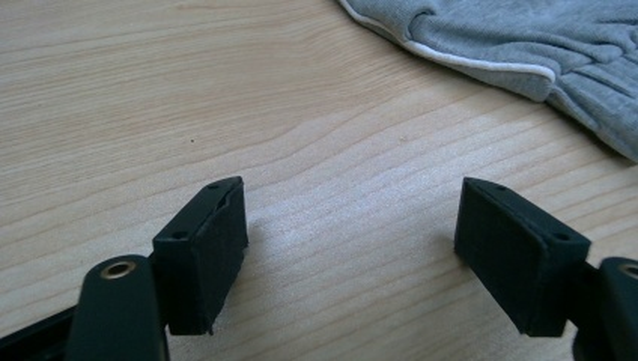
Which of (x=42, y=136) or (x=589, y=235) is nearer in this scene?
(x=589, y=235)

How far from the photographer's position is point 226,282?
0.078 m

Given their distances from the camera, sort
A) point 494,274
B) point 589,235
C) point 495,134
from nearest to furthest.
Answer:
point 494,274
point 589,235
point 495,134

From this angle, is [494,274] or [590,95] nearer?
[494,274]

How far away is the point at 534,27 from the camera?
137 mm

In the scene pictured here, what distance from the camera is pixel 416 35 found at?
140 millimetres

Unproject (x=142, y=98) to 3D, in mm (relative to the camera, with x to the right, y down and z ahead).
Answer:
(-75, -35, 138)

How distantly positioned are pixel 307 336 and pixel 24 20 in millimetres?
206

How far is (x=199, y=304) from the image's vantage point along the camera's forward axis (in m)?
0.067

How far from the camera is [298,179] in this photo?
0.118 m

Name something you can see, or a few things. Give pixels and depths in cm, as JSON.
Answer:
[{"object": "shorts", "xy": [528, 39], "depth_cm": 13.5}]

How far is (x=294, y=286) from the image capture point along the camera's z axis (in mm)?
99

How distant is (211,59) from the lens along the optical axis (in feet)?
0.491

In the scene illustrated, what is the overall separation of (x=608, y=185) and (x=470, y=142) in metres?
0.049

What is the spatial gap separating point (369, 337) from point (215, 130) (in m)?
0.093

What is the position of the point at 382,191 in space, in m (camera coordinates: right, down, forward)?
(0.022, 0.004, 0.115)

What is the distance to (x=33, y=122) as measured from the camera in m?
0.132

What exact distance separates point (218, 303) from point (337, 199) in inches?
2.11
